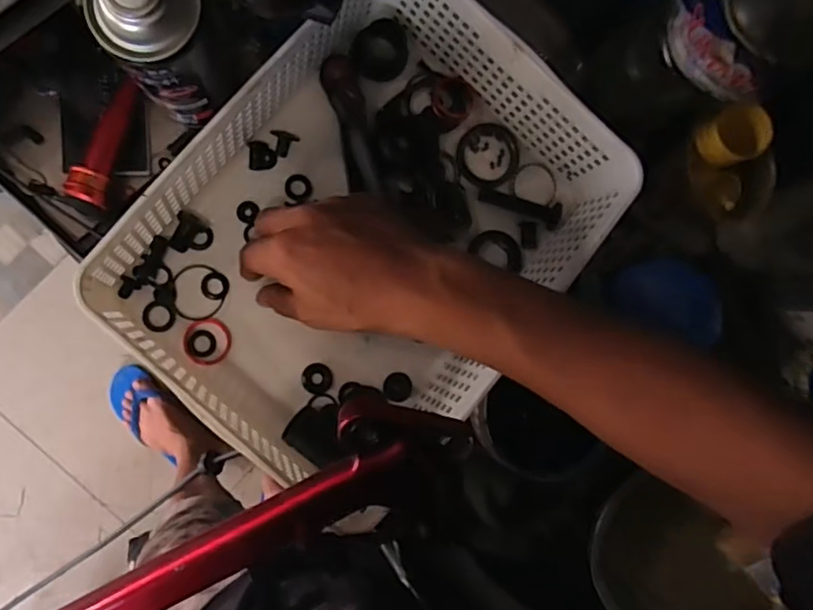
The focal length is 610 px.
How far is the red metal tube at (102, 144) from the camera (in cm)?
45.3
